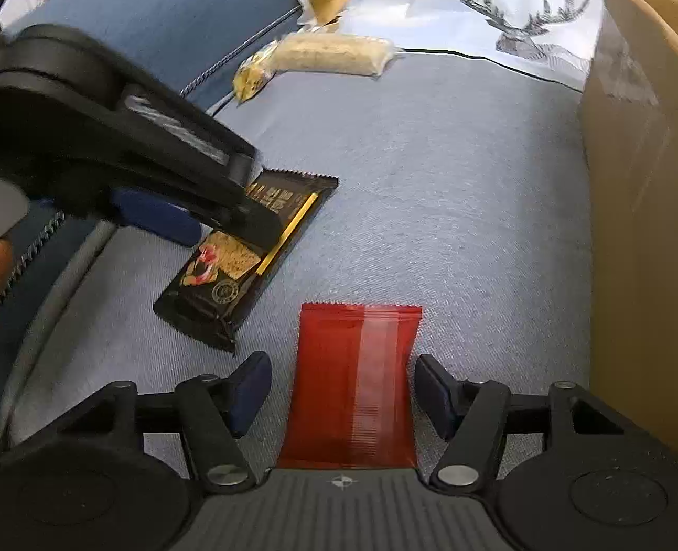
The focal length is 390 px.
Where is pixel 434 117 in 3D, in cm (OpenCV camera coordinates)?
(7.2, -11.9, 27.3)

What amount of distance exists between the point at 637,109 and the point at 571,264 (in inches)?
3.63

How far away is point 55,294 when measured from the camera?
0.21m

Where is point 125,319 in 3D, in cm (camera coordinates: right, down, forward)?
(-12.5, 2.6, 20.5)

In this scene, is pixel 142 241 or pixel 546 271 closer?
pixel 546 271

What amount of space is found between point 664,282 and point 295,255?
7.00 inches

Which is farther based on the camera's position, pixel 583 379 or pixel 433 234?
pixel 433 234

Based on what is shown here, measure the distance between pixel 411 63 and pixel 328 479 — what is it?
359 millimetres

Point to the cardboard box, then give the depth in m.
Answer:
[671, 211], 0.101 m

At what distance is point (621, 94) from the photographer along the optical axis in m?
0.16

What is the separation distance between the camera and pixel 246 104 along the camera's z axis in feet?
1.07

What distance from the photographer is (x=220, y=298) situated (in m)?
0.18

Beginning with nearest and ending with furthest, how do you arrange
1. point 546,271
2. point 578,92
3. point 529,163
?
point 546,271 → point 529,163 → point 578,92

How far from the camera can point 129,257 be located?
0.23m

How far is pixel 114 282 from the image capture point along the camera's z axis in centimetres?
22.3

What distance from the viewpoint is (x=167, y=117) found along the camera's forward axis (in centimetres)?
8.7

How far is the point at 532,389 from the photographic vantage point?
0.503 feet

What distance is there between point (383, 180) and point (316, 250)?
66mm

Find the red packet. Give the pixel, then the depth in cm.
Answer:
(355,384), 13.9 cm
